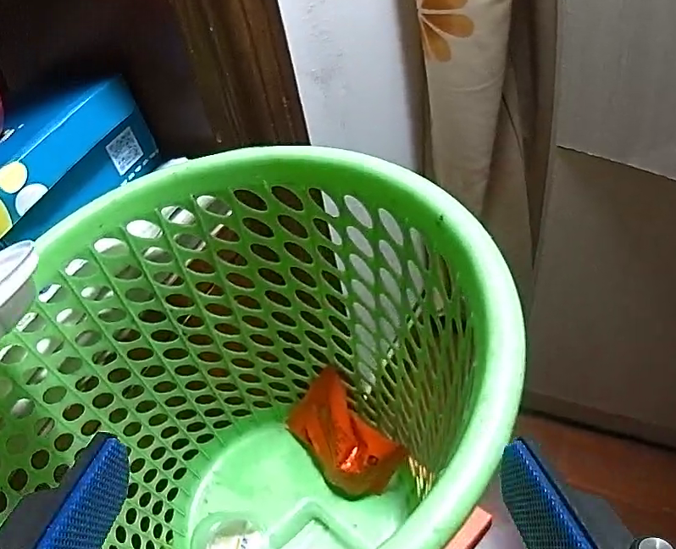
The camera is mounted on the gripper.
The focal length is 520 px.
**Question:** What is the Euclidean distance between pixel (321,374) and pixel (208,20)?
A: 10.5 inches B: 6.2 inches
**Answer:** A

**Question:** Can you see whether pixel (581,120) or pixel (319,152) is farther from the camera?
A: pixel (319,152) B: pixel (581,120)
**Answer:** B

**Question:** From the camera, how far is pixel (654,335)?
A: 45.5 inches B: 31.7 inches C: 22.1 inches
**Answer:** C

